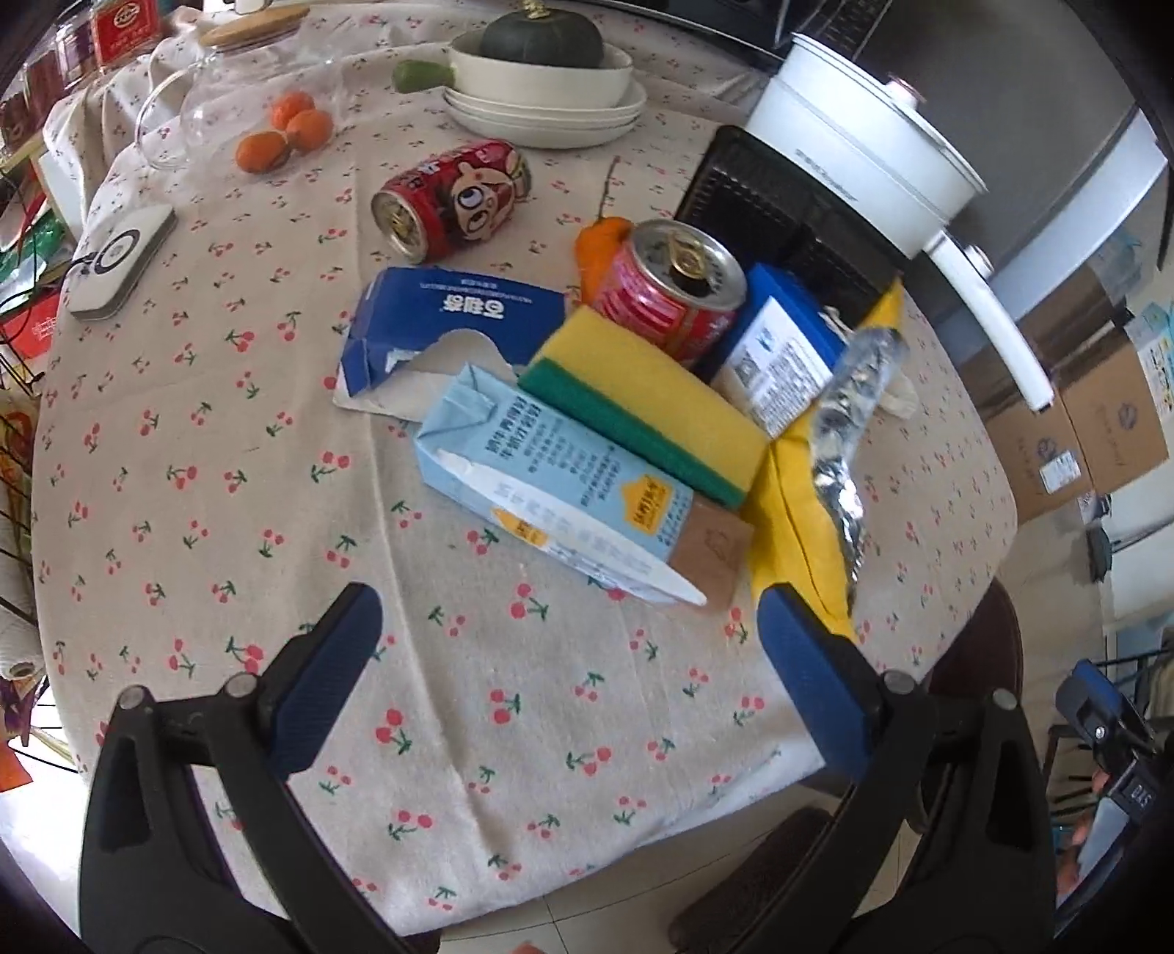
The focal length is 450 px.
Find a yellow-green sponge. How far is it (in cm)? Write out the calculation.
Position in the image: (646, 403)
Edges: (626, 449), (676, 363)
Apparent span = √((676 − 626)² + (449 − 363)²) = 99 px
Actual span ≈ 3.3 cm
Depth = focal length × actual span ÷ apparent span = 450 × 3.3 ÷ 99 = 15.0 cm
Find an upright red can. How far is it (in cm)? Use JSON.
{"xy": [670, 291], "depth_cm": 14.1}
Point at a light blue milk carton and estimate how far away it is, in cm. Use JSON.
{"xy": [581, 500], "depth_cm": 14.1}
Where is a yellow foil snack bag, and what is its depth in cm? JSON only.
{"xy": [812, 515], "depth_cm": 14.9}
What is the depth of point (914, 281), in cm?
46.4
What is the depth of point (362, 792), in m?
0.124
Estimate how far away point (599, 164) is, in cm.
30.1
